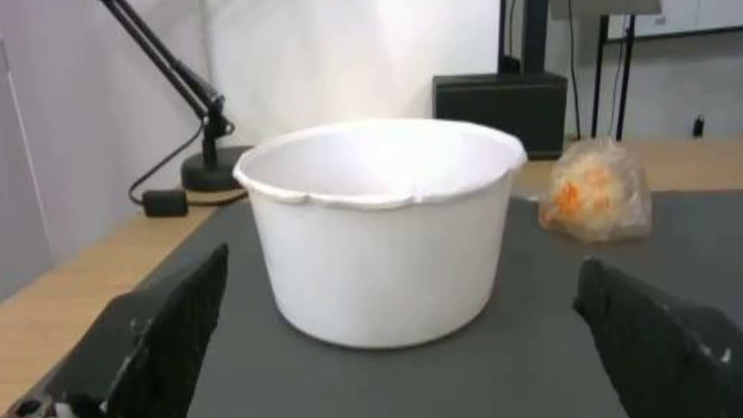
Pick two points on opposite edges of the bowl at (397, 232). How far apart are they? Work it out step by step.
Physical size ≈ 18.2 cm
Opposite edges: (259, 238), (503, 229)
Size in the image = √((503 − 259)² + (238 − 229)²) = 244 px
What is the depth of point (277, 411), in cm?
28.9
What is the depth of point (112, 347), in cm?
8.6
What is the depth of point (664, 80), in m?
2.704
